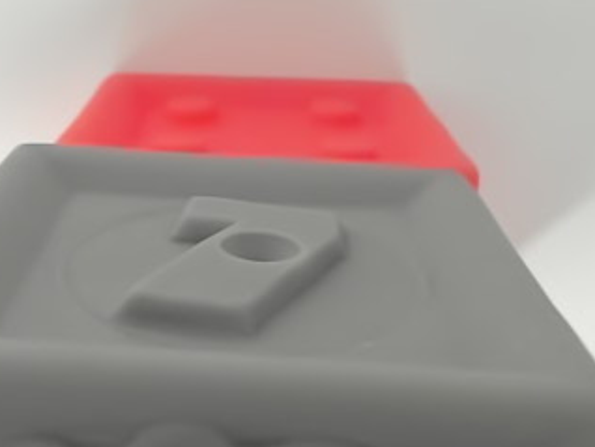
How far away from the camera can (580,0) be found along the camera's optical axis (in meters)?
0.162

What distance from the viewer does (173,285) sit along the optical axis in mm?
78

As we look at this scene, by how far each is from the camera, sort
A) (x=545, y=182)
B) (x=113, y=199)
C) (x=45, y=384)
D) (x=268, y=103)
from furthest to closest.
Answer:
(x=545, y=182)
(x=268, y=103)
(x=113, y=199)
(x=45, y=384)

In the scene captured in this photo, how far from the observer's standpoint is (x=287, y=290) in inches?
3.15

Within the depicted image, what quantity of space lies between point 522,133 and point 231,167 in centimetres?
8.3

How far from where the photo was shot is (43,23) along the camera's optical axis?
15.9 centimetres

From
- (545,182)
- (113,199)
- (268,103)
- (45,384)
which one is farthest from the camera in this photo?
(545,182)

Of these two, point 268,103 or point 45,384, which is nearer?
point 45,384

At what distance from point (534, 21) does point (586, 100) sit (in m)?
0.017

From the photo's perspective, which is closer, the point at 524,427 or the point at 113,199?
the point at 524,427

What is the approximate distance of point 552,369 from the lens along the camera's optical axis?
7.2 centimetres

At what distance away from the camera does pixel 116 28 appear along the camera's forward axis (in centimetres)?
16.0

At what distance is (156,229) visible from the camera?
0.091 metres

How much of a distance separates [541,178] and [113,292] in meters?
0.111

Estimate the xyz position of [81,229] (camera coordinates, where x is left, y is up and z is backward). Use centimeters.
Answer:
(2.1, -0.1, -9.0)

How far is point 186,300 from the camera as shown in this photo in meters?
0.076

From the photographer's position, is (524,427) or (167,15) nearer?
(524,427)

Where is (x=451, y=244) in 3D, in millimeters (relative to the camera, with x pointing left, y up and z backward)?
(-15, -2, -93)

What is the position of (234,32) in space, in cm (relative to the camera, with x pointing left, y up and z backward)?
(1.1, 3.3, -16.1)

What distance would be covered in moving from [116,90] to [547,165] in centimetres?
7.7

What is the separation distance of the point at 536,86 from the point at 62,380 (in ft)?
0.394

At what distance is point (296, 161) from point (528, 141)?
2.99 inches

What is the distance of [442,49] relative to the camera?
0.164 meters
